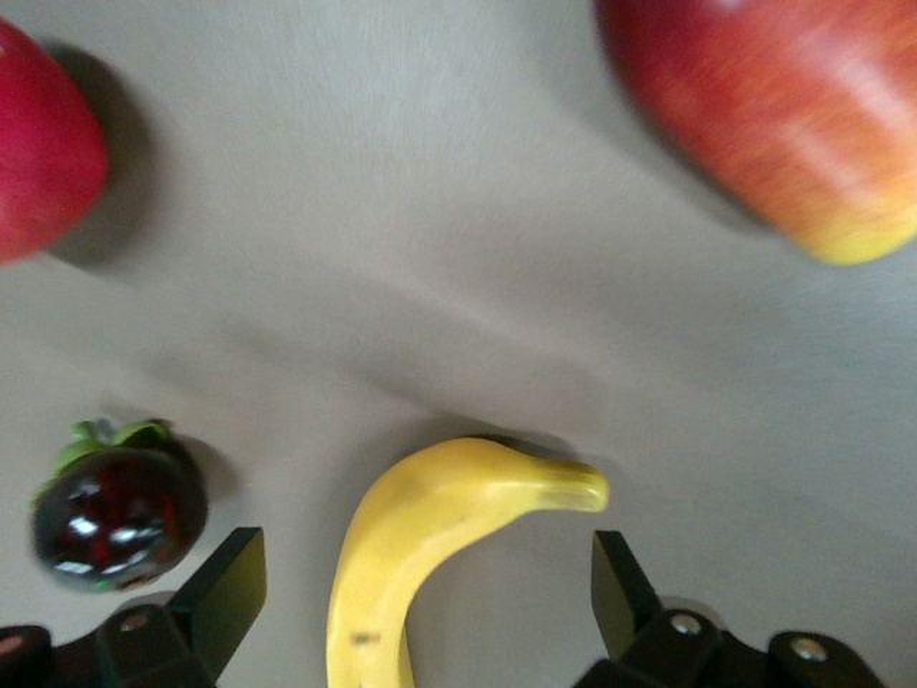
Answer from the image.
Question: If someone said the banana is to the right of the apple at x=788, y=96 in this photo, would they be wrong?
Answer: yes

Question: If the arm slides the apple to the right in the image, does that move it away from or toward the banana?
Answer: away from

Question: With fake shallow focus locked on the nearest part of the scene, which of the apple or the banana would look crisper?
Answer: the apple

